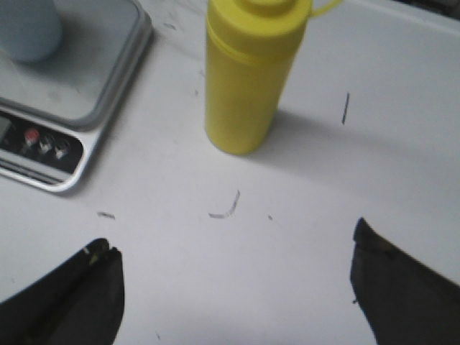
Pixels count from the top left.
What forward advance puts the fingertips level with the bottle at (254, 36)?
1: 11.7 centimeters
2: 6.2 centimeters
1
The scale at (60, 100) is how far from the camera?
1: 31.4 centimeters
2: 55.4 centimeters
1
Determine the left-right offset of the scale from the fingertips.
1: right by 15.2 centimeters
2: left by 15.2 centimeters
2
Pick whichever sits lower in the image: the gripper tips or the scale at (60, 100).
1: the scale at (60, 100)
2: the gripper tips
2
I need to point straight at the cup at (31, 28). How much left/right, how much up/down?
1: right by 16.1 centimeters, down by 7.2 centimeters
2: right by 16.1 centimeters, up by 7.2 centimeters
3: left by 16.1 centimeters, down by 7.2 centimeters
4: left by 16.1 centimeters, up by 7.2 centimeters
4
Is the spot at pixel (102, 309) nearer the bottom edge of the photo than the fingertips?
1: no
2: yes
2
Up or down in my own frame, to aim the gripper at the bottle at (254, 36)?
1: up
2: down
1
